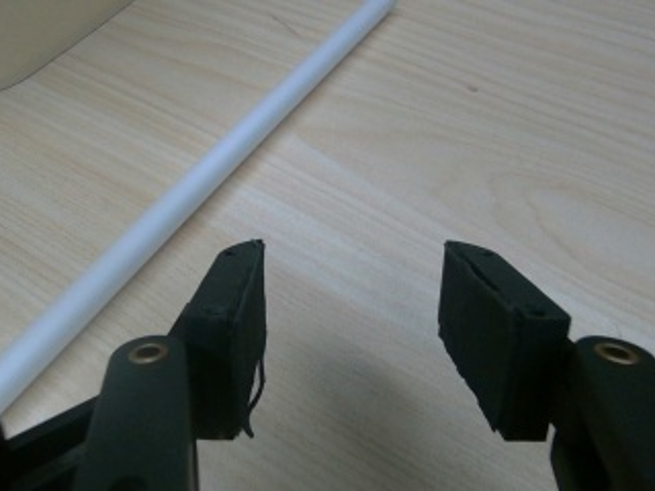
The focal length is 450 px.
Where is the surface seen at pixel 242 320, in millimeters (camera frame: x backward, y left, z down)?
(-71, 14, 12)

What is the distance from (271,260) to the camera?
0.145m

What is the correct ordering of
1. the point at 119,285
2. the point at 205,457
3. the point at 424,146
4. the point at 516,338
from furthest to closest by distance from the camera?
the point at 424,146
the point at 119,285
the point at 205,457
the point at 516,338

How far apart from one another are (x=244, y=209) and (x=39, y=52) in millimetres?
121

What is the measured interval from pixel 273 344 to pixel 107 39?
0.164m

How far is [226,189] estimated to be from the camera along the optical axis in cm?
15.9

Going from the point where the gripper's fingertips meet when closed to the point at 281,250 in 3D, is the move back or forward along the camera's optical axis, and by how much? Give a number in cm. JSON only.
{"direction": "forward", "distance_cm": 3.4}

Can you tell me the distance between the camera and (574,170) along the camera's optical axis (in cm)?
16.6

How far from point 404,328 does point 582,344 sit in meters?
0.070

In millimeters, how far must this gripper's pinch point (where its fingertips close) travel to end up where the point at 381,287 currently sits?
31

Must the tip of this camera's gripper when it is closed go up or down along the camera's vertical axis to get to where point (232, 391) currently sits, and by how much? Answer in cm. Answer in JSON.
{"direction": "down", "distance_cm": 1.7}

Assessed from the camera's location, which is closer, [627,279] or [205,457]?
[205,457]

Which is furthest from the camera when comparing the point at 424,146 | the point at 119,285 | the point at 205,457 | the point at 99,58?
the point at 99,58

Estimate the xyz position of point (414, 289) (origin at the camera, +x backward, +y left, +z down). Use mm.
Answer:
(-141, -27, 14)

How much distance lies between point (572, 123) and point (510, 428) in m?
0.146

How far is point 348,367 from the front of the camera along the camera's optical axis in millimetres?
129

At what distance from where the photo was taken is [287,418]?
0.121 meters

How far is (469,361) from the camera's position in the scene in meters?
0.084

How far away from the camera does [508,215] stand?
0.509 feet

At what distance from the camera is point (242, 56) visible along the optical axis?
195 mm

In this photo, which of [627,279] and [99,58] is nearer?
[627,279]

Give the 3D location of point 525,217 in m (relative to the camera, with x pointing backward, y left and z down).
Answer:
(-0.155, -0.068, -0.010)

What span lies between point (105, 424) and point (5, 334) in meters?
0.107

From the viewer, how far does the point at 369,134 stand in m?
0.173

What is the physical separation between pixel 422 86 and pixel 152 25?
12.8cm

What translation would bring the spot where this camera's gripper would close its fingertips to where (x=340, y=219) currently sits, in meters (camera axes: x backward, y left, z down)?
(-0.041, 0.001, -0.015)
